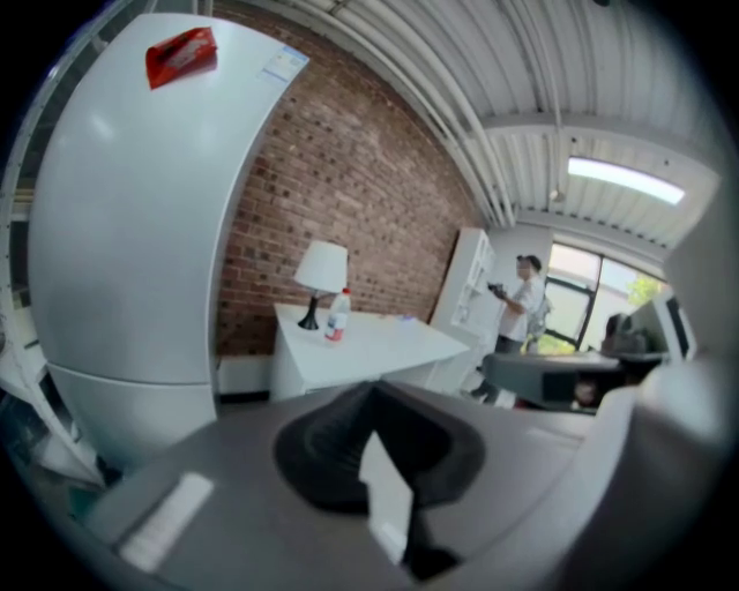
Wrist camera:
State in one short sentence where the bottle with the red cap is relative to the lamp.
The bottle is next to the lamp on the white table.
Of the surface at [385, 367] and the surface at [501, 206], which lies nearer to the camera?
The surface at [385, 367].
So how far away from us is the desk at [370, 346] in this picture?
About 0.714 metres.
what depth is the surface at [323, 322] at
About 0.819 metres.
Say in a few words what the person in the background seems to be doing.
Handling a device, possibly a controller
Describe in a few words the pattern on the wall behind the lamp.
Rows of reddish-brown bricks
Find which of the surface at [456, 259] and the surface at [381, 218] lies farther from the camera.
The surface at [456, 259].
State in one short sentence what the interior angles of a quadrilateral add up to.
The interior angles of a quadrilateral add up to 360 degrees.
